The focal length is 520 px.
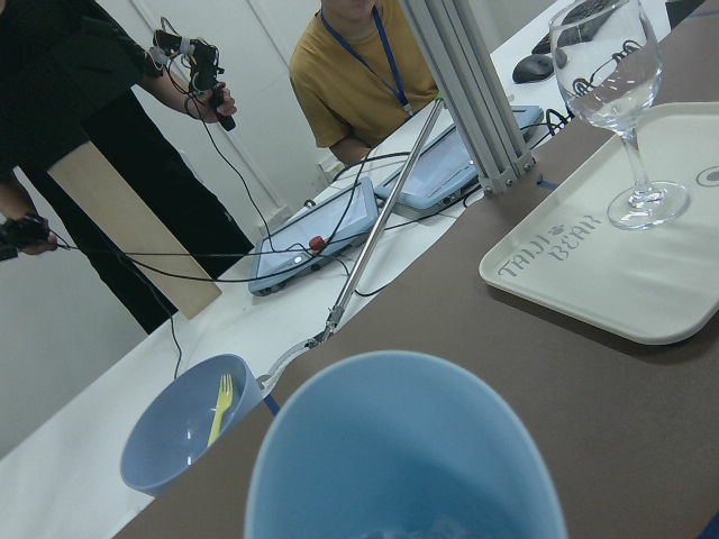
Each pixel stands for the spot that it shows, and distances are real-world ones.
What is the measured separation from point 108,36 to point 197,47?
0.526ft

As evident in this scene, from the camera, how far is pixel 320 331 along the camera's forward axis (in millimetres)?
822

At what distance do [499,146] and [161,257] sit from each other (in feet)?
2.415

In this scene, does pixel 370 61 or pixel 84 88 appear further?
pixel 370 61

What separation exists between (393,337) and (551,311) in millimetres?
160

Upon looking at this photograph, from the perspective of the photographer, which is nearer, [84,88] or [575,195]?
[575,195]

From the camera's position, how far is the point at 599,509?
0.313 metres

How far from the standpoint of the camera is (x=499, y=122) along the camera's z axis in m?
0.607

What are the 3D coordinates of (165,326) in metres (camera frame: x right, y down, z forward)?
(-0.434, 0.120, 1.168)

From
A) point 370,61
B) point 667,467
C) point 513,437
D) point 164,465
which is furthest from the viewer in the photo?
point 370,61

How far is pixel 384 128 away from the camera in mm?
1591

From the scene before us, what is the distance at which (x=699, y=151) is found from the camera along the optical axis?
0.512 metres

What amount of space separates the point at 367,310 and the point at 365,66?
1.089 metres

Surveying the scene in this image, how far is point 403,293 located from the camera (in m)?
0.590

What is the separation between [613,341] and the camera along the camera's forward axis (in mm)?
398

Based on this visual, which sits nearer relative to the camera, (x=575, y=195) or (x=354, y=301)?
(x=575, y=195)

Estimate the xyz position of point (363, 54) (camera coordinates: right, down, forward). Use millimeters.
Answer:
(9, -615, 1472)

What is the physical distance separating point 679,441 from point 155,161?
4.517ft

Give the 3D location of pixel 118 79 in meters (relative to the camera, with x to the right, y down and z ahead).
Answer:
(-0.442, -0.354, 0.954)

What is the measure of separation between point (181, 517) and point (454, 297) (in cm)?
34.2

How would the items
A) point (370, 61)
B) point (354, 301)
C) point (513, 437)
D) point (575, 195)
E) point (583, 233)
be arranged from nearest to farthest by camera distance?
1. point (513, 437)
2. point (583, 233)
3. point (575, 195)
4. point (354, 301)
5. point (370, 61)

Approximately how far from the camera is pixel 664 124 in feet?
1.895

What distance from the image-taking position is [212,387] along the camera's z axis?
73.3 cm
